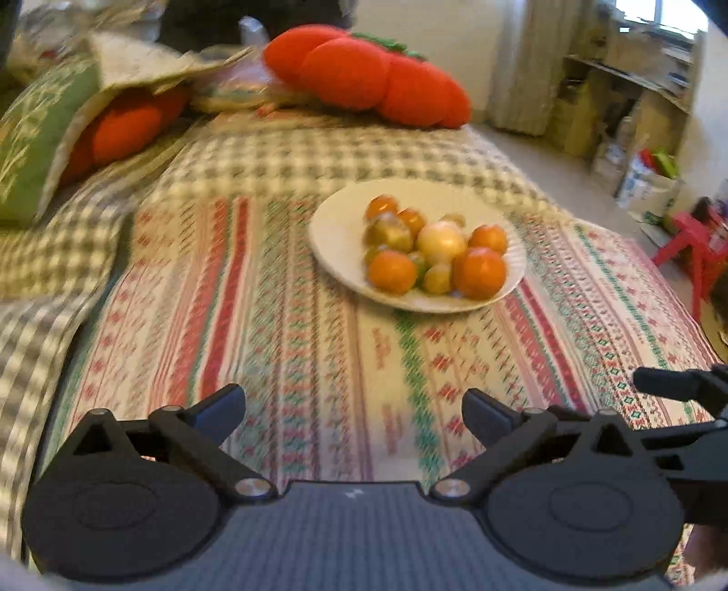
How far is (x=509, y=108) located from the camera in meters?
1.60

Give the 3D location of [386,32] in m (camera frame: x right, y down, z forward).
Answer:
(0.185, -1.607, 1.452)

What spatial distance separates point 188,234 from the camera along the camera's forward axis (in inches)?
13.09

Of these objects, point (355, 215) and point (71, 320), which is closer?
point (71, 320)

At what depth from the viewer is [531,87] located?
4.874ft

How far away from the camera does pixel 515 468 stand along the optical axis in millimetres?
66

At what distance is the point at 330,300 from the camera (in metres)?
0.29

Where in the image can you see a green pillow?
(32, 141)

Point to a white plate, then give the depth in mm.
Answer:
(339,227), 308 mm

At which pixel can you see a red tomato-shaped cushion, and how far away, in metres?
(364, 77), 0.363 metres

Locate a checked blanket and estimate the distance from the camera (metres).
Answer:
[318, 154], 0.364 metres

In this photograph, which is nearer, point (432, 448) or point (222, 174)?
point (432, 448)

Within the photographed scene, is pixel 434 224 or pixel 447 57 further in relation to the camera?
pixel 447 57

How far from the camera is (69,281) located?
0.842 ft

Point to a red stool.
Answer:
[691, 245]

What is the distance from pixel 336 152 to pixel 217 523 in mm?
394

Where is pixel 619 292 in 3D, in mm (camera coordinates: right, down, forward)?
(322, -22, 316)

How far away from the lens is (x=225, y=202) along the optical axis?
0.34 meters

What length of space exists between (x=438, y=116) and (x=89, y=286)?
48.7cm

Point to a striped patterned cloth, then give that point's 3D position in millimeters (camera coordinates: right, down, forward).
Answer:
(282, 345), at (-54, 26, 255)

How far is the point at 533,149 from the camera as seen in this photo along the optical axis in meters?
1.62

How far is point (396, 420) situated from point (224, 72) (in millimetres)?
579

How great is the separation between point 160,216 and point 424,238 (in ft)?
0.93
